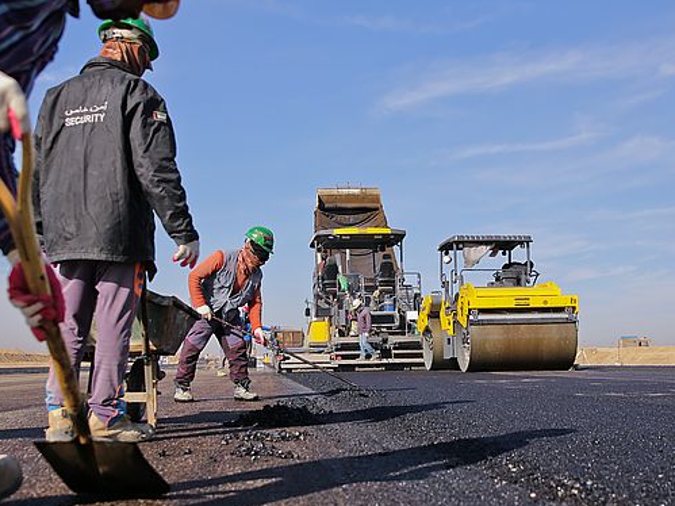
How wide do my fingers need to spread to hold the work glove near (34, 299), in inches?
Just about 3.7 in.
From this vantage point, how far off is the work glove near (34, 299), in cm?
Roughly 156.4 cm from the viewpoint.
